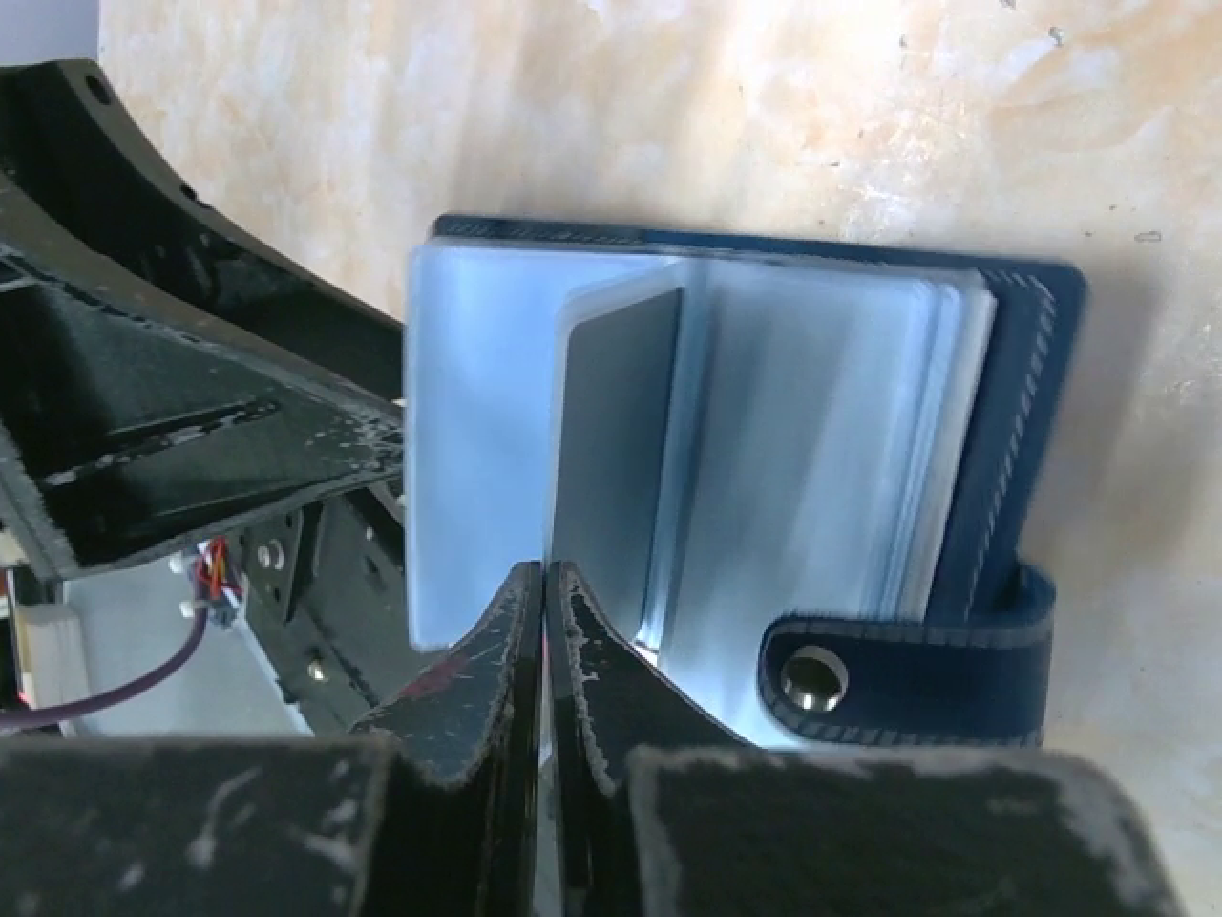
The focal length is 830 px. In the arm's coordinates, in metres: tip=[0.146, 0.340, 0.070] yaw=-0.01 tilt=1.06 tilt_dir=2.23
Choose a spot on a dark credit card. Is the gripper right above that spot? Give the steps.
Dark credit card: pixel (615, 449)
Where the gripper would land: (702, 544)
Offset right in the image ≈ -0.001 m
Offset up in the image ≈ 0.022 m
Image right, in the arm's axes = (cos(yaw), sin(yaw)) = (cos(-0.01), sin(-0.01)) = (1.000, -0.010)
Image up, in the arm's axes = (-sin(yaw), cos(yaw)) = (0.010, 1.000)
Move = offset right * image right + offset up * image up = -0.001 * (1.000, -0.010) + 0.022 * (0.010, 1.000) = (-0.001, 0.022) m
Target = tip + move = (0.146, 0.340) + (-0.001, 0.022) = (0.145, 0.362) m
Distance to move = sqrt((-0.001)^2 + 0.022^2) = 0.022 m
Lined up (within 0.02 m)? 0.022 >= 0.02, so no
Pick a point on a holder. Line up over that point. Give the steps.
Holder: pixel (831, 423)
Where the gripper would land: (702, 544)
Offset right in the image ≈ 0.030 m
Offset up in the image ≈ 0.027 m
Image right, in the arm's axes = (cos(yaw), sin(yaw)) = (cos(-0.01), sin(-0.01)) = (1.000, -0.010)
Image up, in the arm's axes = (-sin(yaw), cos(yaw)) = (0.010, 1.000)
Move = offset right * image right + offset up * image up = 0.030 * (1.000, -0.010) + 0.027 * (0.010, 1.000) = (0.030, 0.027) m
Target = tip + move = (0.146, 0.340) + (0.030, 0.027) = (0.176, 0.367) m
Distance to move = sqrt(0.030^2 + 0.027^2) = 0.040 m
Lined up already (within 0.02 m)? 0.040 >= 0.02, so no
